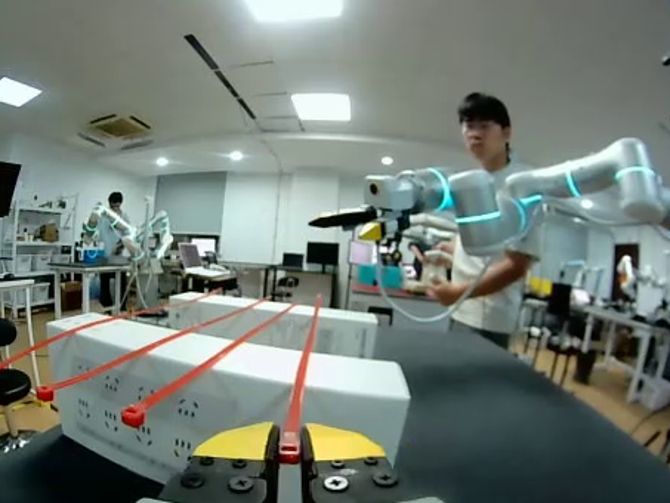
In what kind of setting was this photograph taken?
It was taken in a bright indoor robotics laboratory or workshop.

What's the distance to the block seen at [244, 391] from the camera position? Roughly is fine. Write numbers in words.
Six inches

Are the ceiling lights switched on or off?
On

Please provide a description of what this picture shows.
Red cable ties extend across long white boxes on a dark tabletop in front of a gripper, while a person stands beside a white robotic arm and another person is visible near robotic arms in the background.

